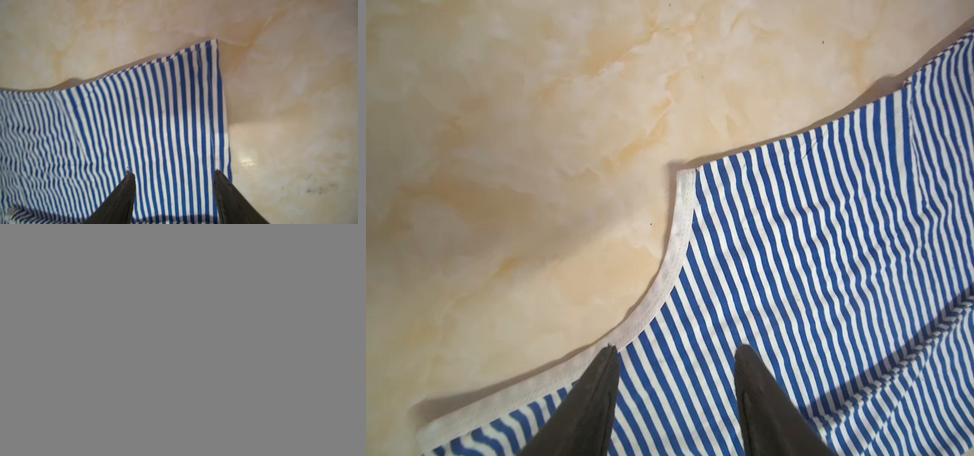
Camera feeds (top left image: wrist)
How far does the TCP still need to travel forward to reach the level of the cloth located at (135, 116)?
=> Around 63 mm
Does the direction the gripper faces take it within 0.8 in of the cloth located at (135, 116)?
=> No
